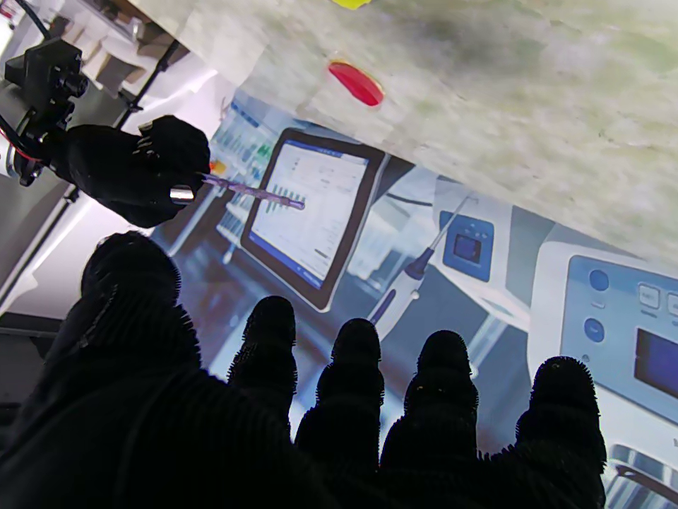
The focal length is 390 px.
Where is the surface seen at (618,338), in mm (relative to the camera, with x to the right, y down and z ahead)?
(381, 114, 533)

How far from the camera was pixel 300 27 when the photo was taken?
42.1 centimetres

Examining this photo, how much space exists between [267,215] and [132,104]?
36.57 inches

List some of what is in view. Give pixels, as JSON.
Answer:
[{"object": "rod", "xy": [257, 192]}]

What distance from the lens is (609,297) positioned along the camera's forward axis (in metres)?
0.56

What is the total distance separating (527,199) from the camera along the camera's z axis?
1.812 ft

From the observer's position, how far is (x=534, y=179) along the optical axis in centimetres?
47.0

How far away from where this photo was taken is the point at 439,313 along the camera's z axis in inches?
27.16

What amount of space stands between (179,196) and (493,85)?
26.9 cm

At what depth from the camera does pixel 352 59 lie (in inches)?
16.49

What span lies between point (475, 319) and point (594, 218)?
0.805 ft

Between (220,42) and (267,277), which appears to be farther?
(267,277)

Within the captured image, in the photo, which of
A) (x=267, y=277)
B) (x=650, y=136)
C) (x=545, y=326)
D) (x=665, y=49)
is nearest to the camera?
(x=665, y=49)

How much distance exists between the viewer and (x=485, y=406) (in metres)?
0.60

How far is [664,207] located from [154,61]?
5.815 feet

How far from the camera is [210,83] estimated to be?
136.3cm

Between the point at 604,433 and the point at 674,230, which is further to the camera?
the point at 604,433

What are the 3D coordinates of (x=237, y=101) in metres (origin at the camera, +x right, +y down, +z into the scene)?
(-0.333, -0.501, 1.256)
